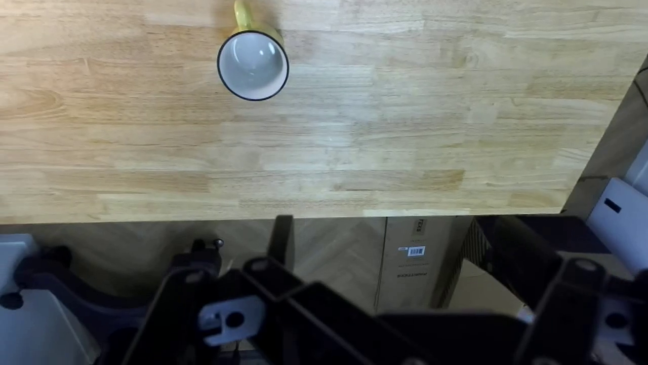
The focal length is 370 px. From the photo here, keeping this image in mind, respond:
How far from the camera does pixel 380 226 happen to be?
1.72 metres

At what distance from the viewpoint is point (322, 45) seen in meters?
0.58

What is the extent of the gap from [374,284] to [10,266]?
1569 millimetres

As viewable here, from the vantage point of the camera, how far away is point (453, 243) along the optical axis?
1806mm

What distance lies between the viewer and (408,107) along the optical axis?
25.80 inches

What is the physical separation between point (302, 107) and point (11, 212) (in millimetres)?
585

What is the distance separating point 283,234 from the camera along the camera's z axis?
13.7 cm

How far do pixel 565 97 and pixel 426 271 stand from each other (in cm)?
136.8

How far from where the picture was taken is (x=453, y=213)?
0.81m

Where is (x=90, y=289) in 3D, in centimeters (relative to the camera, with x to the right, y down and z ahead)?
(-96.7, 43.1, 152.3)

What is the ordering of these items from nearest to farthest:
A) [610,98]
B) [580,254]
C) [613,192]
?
1. [610,98]
2. [580,254]
3. [613,192]

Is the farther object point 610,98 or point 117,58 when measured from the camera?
point 610,98

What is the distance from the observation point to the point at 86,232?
1558 millimetres

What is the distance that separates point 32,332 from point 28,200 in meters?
1.20

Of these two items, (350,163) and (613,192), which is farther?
(613,192)

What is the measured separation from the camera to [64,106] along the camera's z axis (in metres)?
0.59

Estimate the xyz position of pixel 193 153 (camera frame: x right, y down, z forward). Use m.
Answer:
(-0.238, -0.055, 0.666)
